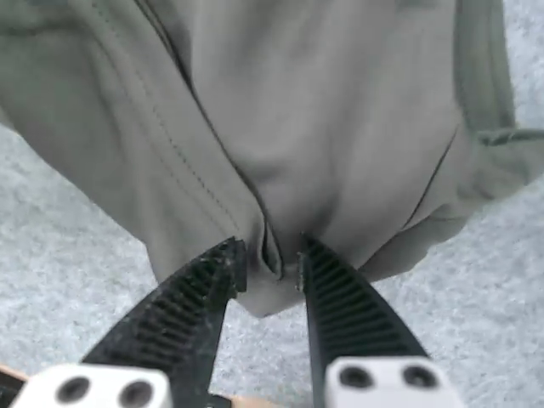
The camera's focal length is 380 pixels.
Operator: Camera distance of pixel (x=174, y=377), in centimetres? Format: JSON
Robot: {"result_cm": 7.7}
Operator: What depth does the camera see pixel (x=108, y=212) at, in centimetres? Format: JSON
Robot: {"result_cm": 15.4}
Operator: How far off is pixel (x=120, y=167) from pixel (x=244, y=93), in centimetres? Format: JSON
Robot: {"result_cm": 5.5}
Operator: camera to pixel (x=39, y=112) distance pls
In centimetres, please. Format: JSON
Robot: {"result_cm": 13.6}
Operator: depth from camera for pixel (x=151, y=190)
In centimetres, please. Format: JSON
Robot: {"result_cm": 14.7}
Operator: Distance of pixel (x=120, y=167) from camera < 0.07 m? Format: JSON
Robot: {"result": false}
